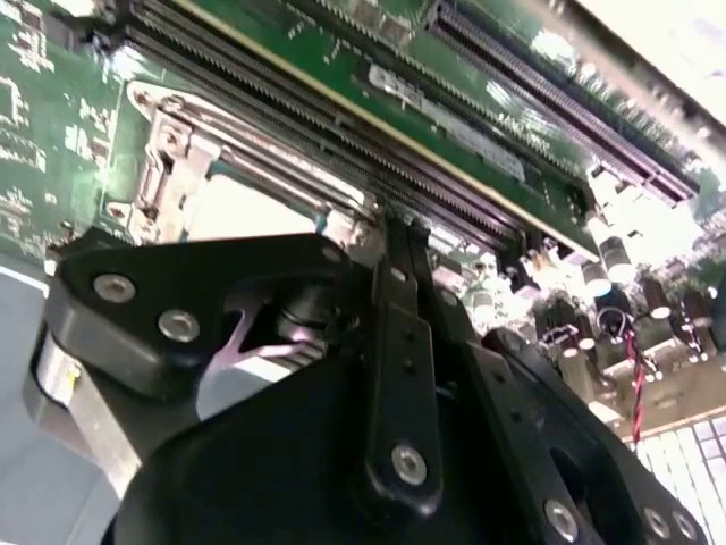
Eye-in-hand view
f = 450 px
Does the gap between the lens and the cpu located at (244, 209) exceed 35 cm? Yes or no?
no

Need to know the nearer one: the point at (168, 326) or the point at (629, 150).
the point at (168, 326)

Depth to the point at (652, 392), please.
17.4 cm

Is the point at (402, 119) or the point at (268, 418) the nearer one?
the point at (268, 418)

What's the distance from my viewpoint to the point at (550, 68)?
11.0 cm

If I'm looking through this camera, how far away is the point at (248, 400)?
6.9 cm

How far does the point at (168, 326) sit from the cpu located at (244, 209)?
8.8 cm

